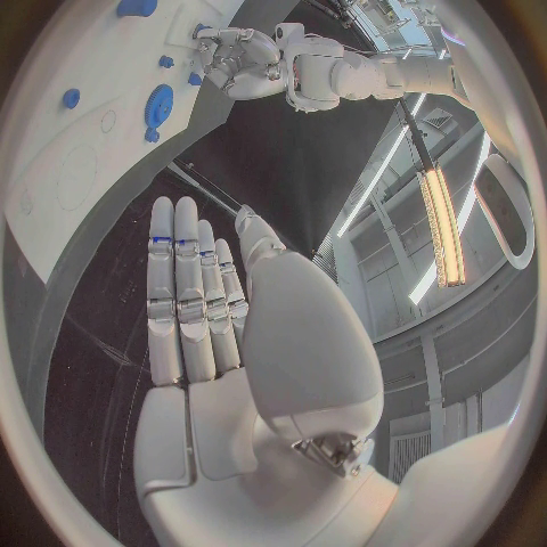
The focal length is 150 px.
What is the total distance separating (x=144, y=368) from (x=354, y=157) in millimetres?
1829

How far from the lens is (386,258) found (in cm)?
218.1

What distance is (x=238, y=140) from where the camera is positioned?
0.918 meters

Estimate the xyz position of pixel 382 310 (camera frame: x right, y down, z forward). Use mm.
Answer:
(1791, 473, 1996)

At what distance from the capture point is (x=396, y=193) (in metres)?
2.246

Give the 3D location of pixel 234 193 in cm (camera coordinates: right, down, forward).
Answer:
(-25.5, -47.9, 107.6)

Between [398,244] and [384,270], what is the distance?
499 millimetres

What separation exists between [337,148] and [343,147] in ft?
0.189

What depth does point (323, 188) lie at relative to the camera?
1172 mm

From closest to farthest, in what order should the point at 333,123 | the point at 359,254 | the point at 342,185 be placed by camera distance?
1. the point at 333,123
2. the point at 342,185
3. the point at 359,254

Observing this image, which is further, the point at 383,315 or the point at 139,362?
the point at 383,315

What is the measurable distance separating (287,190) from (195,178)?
702mm

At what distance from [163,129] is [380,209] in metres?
2.945

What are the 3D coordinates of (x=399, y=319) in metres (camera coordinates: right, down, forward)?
(1.955, 0.558, 1.757)

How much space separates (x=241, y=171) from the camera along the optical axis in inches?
40.18

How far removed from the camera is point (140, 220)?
2.075 feet

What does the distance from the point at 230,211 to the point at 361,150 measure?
1197 millimetres

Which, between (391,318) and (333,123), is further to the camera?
(391,318)

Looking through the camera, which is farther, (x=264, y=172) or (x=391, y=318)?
(x=391, y=318)

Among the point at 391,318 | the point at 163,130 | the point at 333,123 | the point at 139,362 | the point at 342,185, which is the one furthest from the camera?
the point at 391,318

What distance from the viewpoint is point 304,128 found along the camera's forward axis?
36.53 inches

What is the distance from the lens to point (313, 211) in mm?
1258

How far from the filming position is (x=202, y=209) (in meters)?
0.852
